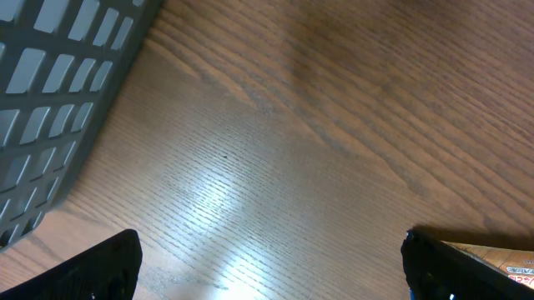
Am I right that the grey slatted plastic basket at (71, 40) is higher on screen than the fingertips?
yes
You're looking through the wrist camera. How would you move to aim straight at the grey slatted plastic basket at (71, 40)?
4.4 in to the left, 2.4 in up
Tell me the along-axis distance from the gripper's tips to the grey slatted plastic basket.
3.7 in
